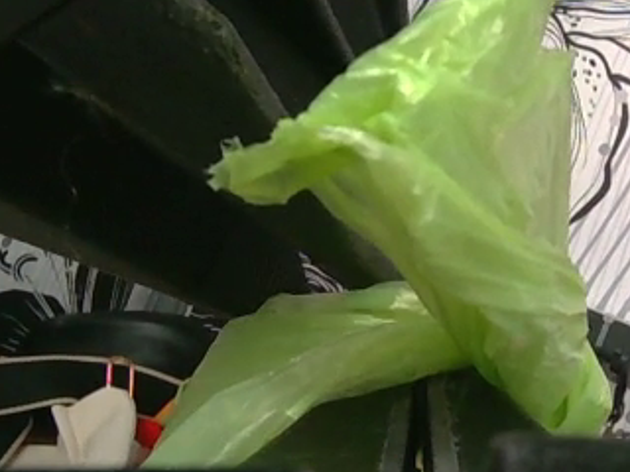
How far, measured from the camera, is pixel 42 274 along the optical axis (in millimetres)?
737

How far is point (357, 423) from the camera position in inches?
3.62

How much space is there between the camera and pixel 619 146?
2.022 ft

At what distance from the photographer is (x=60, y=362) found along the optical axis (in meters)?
0.597

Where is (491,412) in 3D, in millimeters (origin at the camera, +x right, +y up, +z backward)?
(22, -22, -93)

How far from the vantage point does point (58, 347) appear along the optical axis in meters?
0.654

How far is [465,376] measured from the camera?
0.107 meters

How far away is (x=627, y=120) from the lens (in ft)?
2.021

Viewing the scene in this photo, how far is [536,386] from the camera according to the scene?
0.098 m

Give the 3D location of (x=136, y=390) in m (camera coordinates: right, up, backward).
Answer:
(-0.137, -0.121, -0.620)

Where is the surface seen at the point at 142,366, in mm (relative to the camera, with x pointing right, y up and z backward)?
(-136, -105, -635)

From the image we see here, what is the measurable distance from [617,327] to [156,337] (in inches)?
14.79

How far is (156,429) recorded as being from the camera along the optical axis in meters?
0.605
